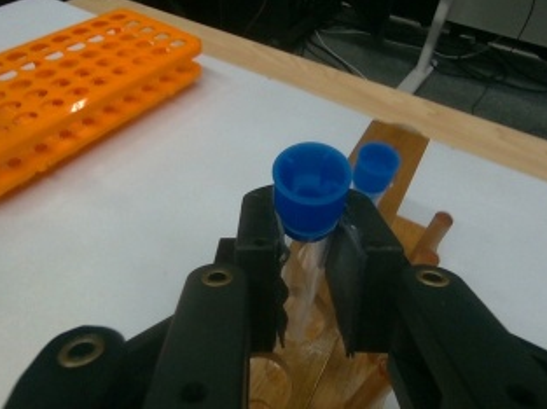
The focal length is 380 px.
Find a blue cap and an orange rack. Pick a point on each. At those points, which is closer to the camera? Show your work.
Blue cap: pixel (378, 163), depth ≈ 14.4 cm
Orange rack: pixel (42, 97), depth ≈ 30.4 cm
Comparison: 14.4 < 30.4
Closer to the camera: blue cap
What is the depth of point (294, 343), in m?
0.123
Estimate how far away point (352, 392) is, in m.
0.191
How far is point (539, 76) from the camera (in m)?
1.679
